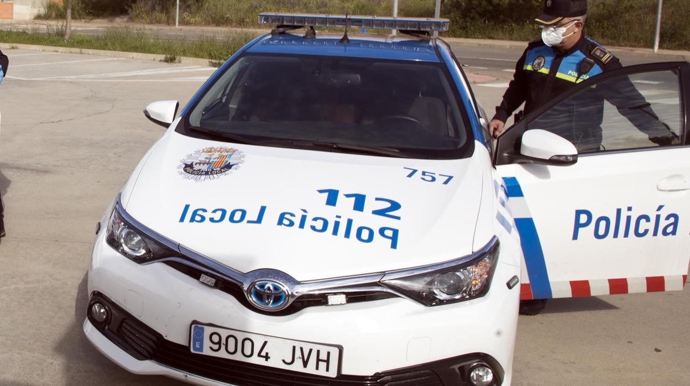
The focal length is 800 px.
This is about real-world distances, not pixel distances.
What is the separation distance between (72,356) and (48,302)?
703 millimetres

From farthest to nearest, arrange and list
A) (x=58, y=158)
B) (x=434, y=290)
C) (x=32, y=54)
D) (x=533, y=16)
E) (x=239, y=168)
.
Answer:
1. (x=533, y=16)
2. (x=32, y=54)
3. (x=58, y=158)
4. (x=239, y=168)
5. (x=434, y=290)

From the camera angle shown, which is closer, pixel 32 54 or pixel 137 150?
pixel 137 150

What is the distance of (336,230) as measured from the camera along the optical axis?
2943mm

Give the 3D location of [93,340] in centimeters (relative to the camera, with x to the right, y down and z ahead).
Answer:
(-97, 57, 311)

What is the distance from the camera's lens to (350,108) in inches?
156

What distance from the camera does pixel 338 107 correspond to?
157 inches

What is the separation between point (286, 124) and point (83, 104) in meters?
7.72

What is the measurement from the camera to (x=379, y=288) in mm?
2795

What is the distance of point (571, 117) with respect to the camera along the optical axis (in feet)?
13.4

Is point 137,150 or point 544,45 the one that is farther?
point 137,150

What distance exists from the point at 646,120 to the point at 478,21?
2891 cm

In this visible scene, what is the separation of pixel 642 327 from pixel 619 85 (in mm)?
1340

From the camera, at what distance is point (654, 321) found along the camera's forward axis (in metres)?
4.48

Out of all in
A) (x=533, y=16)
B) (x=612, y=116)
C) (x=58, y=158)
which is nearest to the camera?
(x=612, y=116)

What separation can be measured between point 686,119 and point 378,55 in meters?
1.58

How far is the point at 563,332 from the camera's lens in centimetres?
425

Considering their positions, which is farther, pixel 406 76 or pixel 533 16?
pixel 533 16

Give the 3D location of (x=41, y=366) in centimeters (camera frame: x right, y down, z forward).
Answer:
(-133, 76, 353)

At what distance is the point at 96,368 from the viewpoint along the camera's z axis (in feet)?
11.6

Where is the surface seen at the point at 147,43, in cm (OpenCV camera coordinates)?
(-483, -366, 1967)

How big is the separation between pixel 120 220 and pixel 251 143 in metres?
0.77

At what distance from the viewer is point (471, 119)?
155 inches
